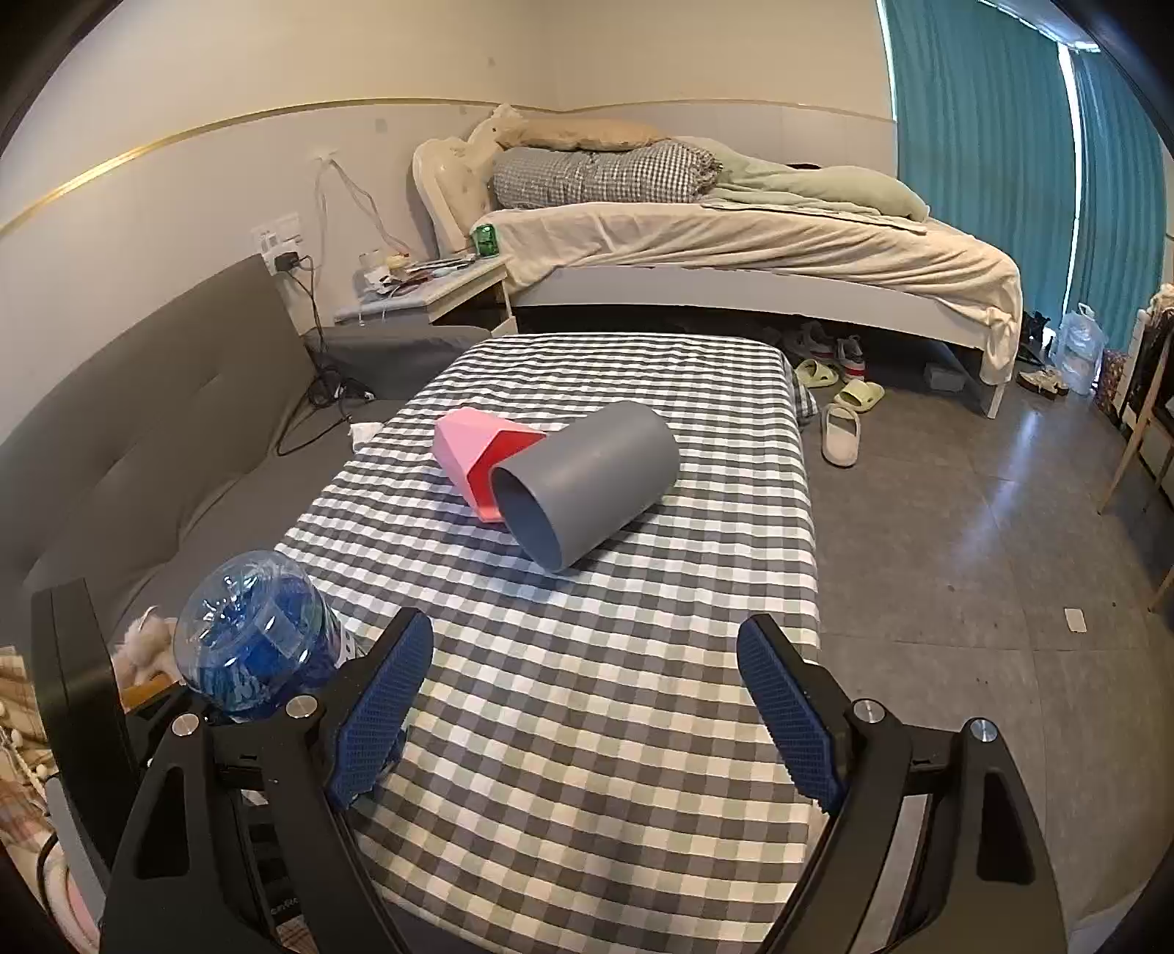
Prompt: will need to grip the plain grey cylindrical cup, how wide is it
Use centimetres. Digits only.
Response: 6.5

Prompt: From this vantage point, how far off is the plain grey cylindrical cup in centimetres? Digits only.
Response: 24.0

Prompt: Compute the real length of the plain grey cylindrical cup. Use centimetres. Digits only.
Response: 11.6

